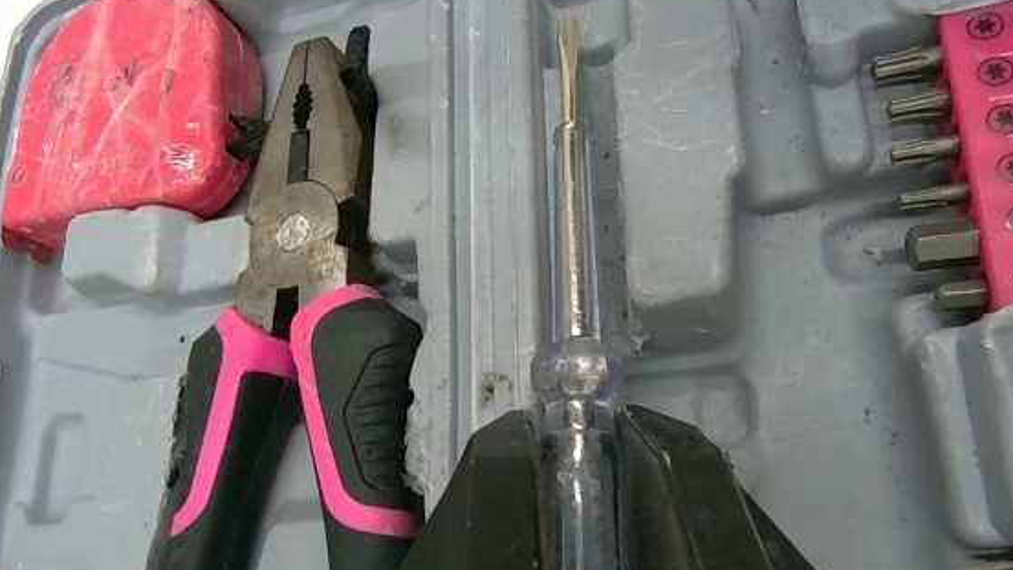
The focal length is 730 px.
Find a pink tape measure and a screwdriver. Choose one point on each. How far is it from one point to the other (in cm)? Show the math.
Pink tape measure: at (118, 121), depth ≈ 15.6 cm
Screwdriver: at (570, 193), depth ≈ 11.5 cm
Gap in the image plane ≈ 9.8 cm
Depth gap = 15.6 − 11.5 = 4.1 cm
Distance = √(gap in the image plane² + depth gap²) = √(9.8² + 4.1²) = 10.6 cm
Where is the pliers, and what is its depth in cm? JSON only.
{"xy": [294, 286], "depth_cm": 13.3}
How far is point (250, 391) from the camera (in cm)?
12.9
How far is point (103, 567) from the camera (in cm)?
13.3
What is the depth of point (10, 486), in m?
0.156
